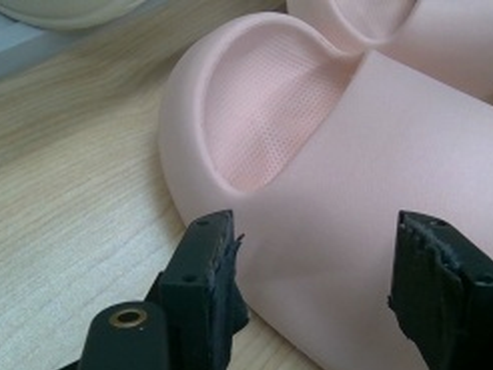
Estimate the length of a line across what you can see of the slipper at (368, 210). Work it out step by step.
Physical size ~ 10.5 cm
Opposite edges: (304, 352), (429, 79)
Size in the image = sqrt((429 - 304)**2 + (352 - 79)**2) = 300 px
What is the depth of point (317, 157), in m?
0.14
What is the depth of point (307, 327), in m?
0.15
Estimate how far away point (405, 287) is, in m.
0.10
